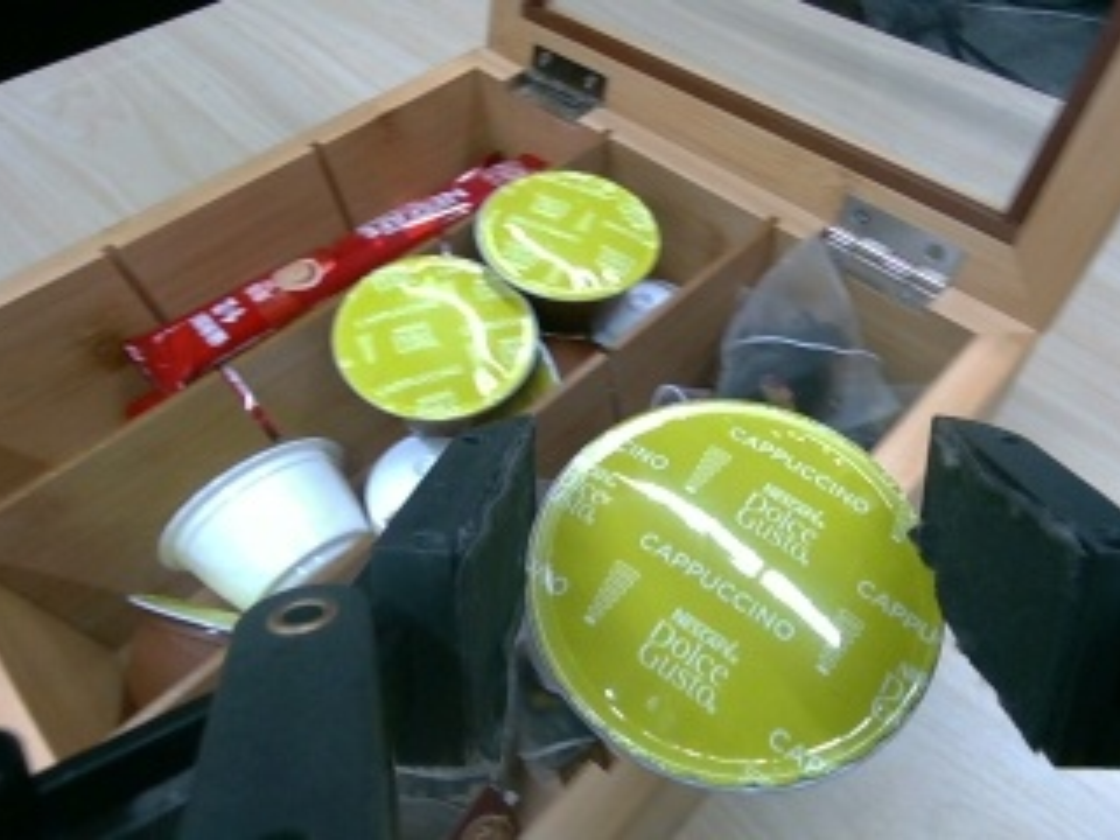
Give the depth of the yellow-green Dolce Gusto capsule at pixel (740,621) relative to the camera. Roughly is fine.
About 83 mm
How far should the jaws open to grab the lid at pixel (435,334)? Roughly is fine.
About 53 mm
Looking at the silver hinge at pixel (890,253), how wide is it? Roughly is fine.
About 21 mm
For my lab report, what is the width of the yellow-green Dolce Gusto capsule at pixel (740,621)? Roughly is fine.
About 45 mm
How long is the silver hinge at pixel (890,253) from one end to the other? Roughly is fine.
About 38 mm
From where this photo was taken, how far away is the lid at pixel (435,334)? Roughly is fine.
About 204 mm
